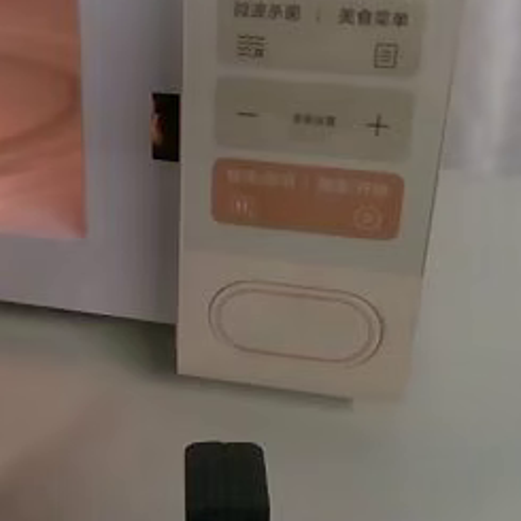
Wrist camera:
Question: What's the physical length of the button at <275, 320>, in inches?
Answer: My estimate is 2.2 inches.

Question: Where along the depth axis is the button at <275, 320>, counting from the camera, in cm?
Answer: Its depth is about 27.7 centimeters.

